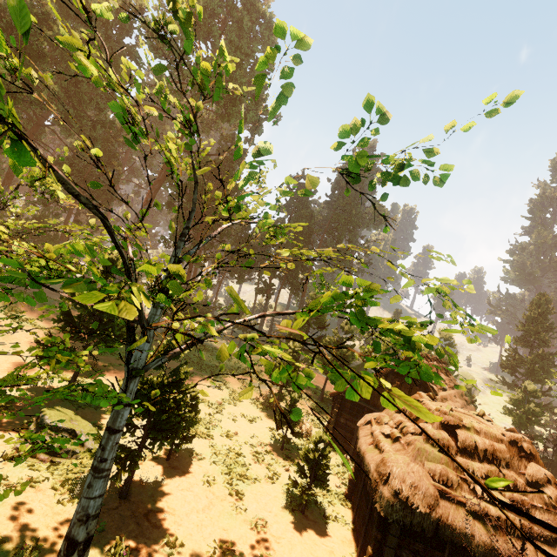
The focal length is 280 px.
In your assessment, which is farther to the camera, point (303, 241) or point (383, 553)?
point (303, 241)

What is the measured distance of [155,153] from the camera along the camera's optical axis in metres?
55.0

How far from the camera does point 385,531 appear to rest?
9.24 m

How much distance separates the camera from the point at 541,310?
45000 millimetres

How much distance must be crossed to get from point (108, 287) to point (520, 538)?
518 inches

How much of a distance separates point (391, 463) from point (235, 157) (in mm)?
10993

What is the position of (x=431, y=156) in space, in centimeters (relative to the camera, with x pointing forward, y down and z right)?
(425, -186, 233)

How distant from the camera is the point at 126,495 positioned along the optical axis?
10.6 m

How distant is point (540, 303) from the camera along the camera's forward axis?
45.8 meters

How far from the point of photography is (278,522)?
464 inches

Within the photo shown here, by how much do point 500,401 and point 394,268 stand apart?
80389mm

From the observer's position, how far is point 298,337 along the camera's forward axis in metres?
34.6

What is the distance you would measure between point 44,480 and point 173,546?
5330 mm

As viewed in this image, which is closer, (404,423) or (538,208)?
(404,423)

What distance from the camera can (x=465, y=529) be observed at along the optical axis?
834 cm

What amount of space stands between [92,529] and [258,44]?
46.7 m

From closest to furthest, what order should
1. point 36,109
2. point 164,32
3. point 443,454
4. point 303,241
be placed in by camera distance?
point 164,32 → point 443,454 → point 36,109 → point 303,241

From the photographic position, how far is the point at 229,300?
7819 centimetres

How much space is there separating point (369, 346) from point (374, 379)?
421 cm

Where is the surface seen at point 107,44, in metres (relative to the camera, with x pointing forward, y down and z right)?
(33.12, -27.79, -20.34)

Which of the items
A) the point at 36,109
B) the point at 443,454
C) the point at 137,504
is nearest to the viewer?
the point at 443,454

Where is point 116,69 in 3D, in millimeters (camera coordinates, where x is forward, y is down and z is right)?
(32781, -24637, -19105)

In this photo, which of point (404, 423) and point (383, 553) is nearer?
point (383, 553)
